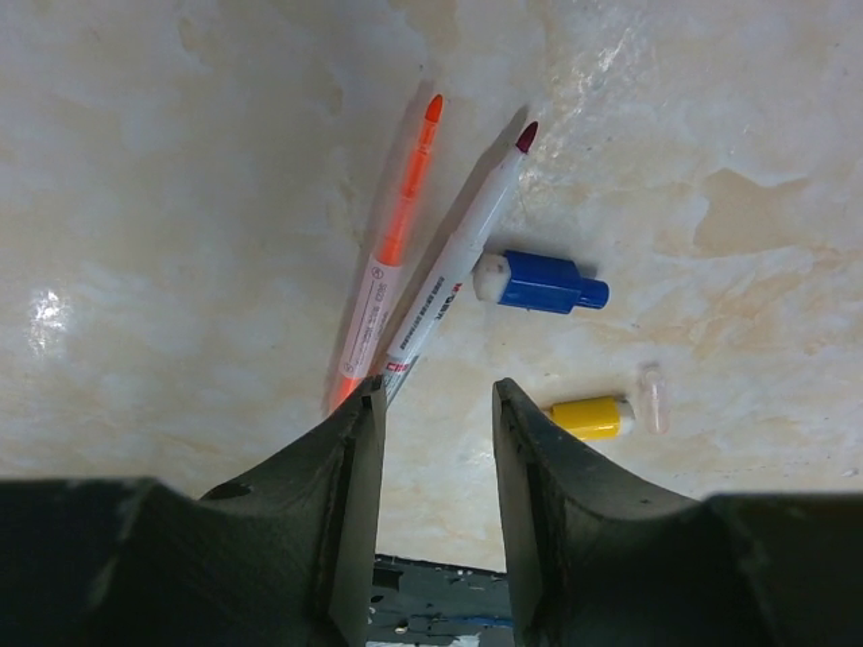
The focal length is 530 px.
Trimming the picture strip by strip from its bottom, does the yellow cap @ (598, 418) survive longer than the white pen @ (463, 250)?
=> no
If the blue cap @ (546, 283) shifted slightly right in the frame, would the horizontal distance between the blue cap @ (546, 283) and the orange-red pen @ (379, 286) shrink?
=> no
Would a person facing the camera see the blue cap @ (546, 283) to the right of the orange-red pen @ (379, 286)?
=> no
